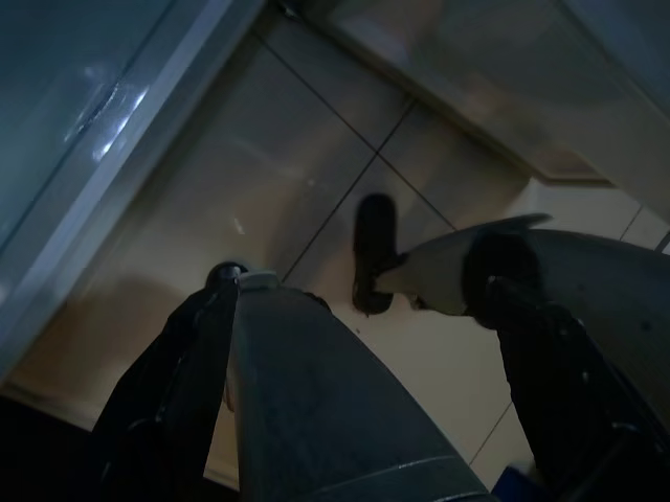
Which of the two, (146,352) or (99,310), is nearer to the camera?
(146,352)

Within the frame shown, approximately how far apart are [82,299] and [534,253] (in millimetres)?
528

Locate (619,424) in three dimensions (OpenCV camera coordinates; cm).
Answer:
(4.4, 2.8, 6.7)

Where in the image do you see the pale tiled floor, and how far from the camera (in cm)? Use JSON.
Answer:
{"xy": [315, 188], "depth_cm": 62.2}

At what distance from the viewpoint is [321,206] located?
2.063 ft

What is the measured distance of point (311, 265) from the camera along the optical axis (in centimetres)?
63.3

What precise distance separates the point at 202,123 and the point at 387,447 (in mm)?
520

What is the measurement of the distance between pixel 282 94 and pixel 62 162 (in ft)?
1.190

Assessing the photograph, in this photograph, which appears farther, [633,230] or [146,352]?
[633,230]

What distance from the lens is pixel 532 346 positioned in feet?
0.294

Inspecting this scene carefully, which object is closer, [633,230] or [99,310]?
[99,310]

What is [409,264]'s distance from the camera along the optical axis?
528 mm

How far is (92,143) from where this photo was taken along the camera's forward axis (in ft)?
0.905

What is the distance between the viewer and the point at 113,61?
27.5 centimetres

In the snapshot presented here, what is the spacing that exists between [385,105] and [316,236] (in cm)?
22.5

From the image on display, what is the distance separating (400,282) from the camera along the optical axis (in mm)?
559

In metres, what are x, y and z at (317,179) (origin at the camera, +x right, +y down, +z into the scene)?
(-0.033, -0.101, 0.621)

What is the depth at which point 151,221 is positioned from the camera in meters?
0.549
